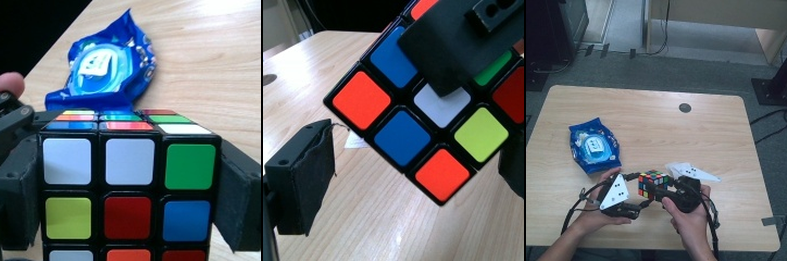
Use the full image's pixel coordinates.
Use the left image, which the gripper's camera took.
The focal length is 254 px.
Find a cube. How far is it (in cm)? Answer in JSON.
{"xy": [128, 217], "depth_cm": 8.2}
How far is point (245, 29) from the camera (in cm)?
28.8
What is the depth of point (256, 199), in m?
0.069
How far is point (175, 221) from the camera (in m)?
0.083
